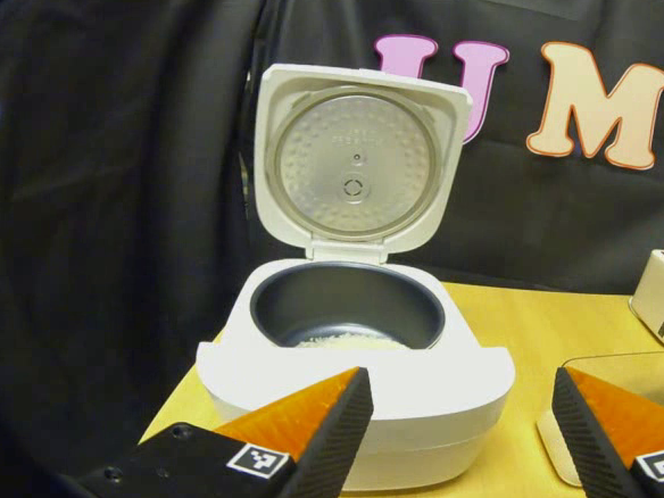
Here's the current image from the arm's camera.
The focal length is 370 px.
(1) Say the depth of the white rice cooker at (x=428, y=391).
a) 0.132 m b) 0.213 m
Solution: b
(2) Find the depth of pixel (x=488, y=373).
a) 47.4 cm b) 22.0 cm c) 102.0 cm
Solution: b
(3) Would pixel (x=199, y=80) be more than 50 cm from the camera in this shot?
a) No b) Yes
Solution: b
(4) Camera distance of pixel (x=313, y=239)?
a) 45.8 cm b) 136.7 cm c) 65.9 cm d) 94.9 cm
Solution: a
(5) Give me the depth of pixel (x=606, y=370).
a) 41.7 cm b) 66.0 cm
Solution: a
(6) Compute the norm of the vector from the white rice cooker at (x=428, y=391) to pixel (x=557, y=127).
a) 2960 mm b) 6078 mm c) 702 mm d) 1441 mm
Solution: c
